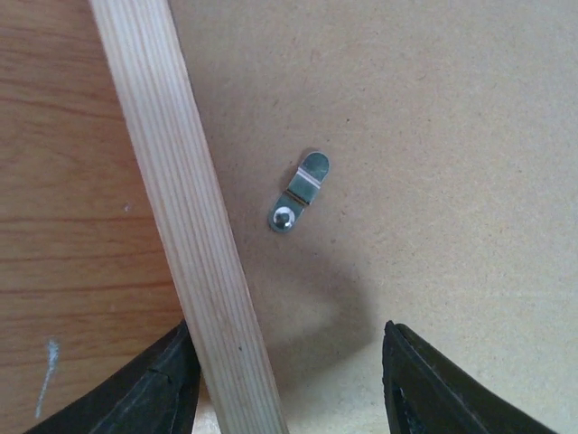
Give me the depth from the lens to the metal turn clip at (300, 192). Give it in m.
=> Depth: 0.102 meters.
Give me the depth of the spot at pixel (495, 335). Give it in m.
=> Depth: 0.124 meters.
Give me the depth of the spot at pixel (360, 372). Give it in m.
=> Depth: 0.111 meters.
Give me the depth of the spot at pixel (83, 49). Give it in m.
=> Depth: 0.087 meters.
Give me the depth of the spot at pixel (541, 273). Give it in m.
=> Depth: 0.128 meters.
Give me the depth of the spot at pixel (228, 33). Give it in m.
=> Depth: 0.097 meters.
